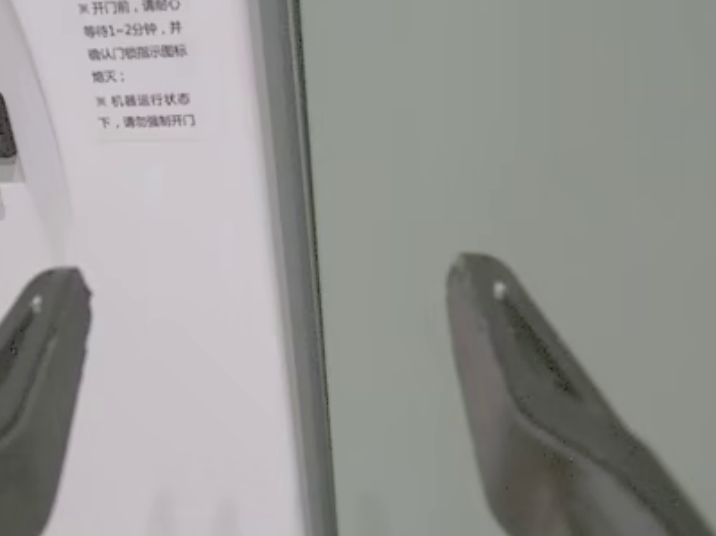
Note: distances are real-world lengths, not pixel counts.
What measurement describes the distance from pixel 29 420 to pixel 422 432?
0.751 ft

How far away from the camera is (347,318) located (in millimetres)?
277

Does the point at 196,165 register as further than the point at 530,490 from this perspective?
Yes

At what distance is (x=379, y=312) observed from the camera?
0.275m

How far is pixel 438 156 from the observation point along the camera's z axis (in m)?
0.245

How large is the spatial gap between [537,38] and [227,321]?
0.428ft

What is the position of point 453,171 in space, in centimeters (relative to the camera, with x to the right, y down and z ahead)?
(2.6, -2.7, 24.7)

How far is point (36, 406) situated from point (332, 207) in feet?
0.582

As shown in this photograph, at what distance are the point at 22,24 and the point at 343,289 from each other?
12.2 centimetres

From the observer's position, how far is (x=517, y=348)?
0.093 m

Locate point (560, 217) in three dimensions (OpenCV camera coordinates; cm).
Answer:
(5.6, -1.4, 25.2)

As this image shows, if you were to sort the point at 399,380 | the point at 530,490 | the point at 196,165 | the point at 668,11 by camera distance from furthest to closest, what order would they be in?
the point at 399,380 → the point at 196,165 → the point at 668,11 → the point at 530,490

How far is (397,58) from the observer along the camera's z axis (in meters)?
0.230

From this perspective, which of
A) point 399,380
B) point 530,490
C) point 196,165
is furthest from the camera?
point 399,380

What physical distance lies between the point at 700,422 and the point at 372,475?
0.106 meters

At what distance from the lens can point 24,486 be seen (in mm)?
80

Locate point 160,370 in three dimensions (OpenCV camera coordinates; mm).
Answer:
(-67, 35, 298)

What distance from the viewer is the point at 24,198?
287 millimetres

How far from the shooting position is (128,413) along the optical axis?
0.311 meters

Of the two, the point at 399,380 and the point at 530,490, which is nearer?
the point at 530,490

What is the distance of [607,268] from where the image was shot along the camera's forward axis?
0.259m

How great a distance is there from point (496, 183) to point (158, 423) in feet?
0.487
